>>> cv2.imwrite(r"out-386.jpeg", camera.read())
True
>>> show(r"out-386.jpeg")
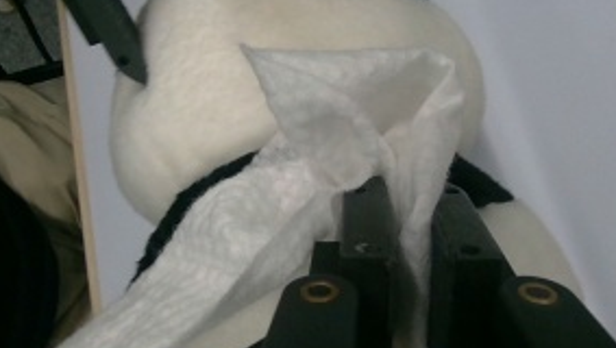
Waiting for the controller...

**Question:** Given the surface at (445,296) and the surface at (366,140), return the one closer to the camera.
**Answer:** I'd say the surface at (445,296).

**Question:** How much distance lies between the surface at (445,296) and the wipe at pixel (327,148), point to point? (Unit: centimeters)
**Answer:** It's about 5.1 centimetres.

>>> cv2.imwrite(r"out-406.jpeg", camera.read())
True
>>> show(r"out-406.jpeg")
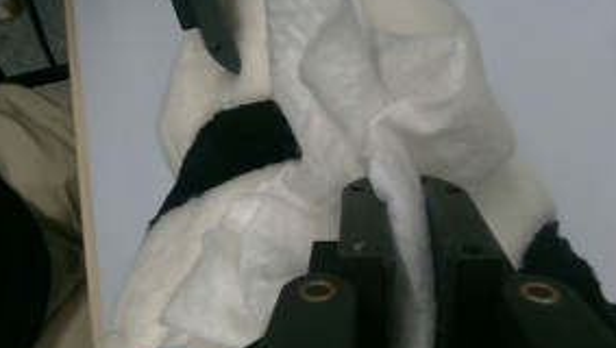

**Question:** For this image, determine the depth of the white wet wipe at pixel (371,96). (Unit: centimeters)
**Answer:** Close to 12.2 centimetres.

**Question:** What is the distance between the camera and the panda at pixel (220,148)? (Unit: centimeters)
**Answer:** Around 15.5 centimetres.

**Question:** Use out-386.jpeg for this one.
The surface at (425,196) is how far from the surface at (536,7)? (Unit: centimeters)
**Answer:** Around 22.4 centimetres, point to point.

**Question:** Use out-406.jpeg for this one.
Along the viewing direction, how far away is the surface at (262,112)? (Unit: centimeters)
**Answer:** Roughly 15.6 centimetres from the viewpoint.

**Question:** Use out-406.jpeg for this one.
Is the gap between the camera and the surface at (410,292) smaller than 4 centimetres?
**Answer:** no

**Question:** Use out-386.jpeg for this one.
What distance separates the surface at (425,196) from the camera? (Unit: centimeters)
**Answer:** Around 9.5 centimetres.

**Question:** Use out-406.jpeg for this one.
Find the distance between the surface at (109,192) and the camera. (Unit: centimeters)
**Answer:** 26.0 centimetres or so.

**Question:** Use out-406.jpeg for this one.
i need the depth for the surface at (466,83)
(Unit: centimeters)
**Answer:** Close to 11.6 centimetres.

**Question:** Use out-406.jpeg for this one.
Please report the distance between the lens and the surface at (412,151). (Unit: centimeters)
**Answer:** That's 11.3 centimetres.

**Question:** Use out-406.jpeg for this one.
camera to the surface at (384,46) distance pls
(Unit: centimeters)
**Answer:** The camera is 13.1 centimetres from the surface at (384,46).

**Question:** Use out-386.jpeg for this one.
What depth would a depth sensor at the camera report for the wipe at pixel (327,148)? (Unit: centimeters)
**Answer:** The wipe at pixel (327,148) sits about 11.6 centimetres away.

